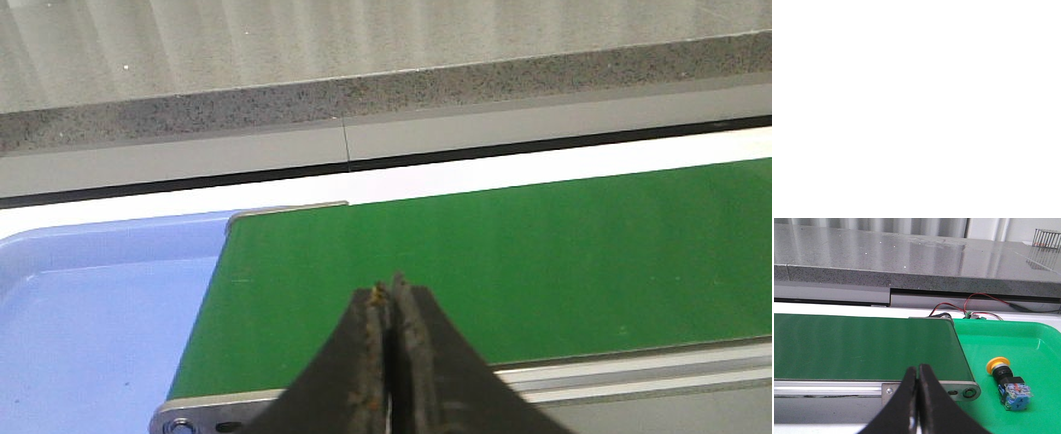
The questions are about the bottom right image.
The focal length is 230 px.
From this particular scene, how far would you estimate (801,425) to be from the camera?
0.277 meters

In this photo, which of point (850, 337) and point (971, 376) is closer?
point (971, 376)

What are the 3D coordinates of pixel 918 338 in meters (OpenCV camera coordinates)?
(0.002, 0.019, 0.338)

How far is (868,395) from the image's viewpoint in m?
0.260

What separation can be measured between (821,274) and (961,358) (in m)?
0.372

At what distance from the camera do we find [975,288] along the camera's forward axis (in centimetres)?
54.0

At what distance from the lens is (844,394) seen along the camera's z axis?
0.840 ft

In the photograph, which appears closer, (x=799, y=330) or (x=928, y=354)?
(x=928, y=354)

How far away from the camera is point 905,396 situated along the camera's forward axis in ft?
0.273

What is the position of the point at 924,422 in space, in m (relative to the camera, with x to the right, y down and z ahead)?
(0.002, 0.035, 0.084)

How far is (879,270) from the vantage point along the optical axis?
1.689ft

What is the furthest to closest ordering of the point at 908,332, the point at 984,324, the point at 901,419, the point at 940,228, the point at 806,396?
the point at 940,228, the point at 984,324, the point at 908,332, the point at 806,396, the point at 901,419

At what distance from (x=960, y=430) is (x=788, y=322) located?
0.350 m

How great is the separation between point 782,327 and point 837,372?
13.6 cm

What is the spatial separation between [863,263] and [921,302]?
17.0cm

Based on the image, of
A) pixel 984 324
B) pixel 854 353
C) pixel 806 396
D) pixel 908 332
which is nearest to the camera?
pixel 806 396

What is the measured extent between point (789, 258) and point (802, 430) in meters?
0.416

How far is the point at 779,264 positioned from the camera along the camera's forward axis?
1.613ft

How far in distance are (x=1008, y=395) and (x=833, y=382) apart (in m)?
0.224

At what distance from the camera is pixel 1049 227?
109.3cm

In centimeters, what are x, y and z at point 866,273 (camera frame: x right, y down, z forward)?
(-11.5, -11.7, 51.0)

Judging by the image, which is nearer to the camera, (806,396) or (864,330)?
(806,396)

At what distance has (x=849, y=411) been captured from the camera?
275mm
